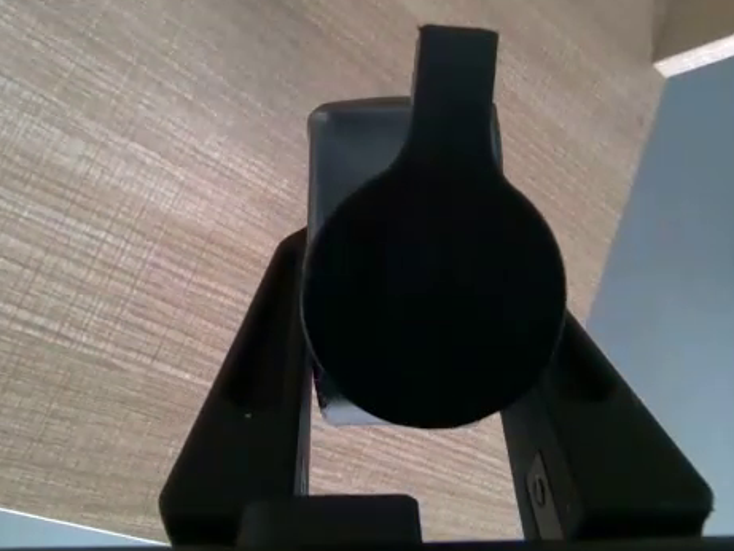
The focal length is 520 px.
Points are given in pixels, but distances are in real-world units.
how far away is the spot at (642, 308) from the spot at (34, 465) About 62.0 in apart.
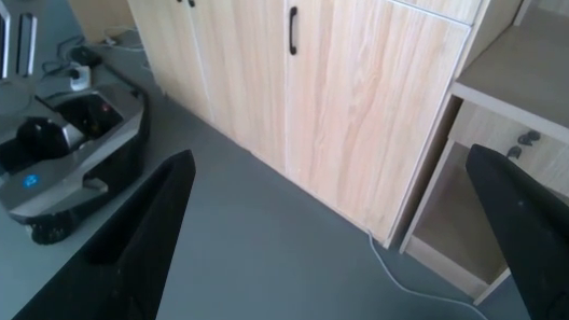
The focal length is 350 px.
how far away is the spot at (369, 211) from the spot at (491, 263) About 13.7 in apart.
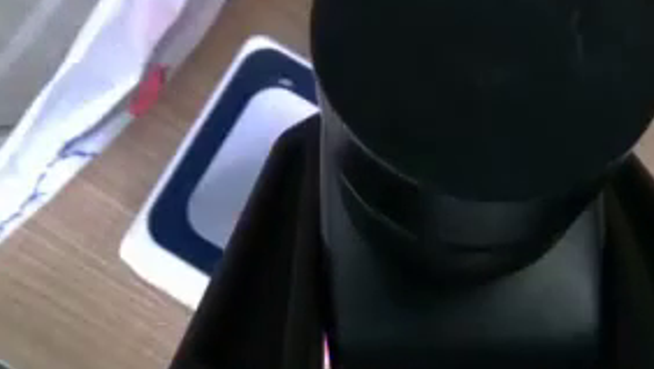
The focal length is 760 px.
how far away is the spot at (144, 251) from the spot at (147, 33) About 4.1 in apart.
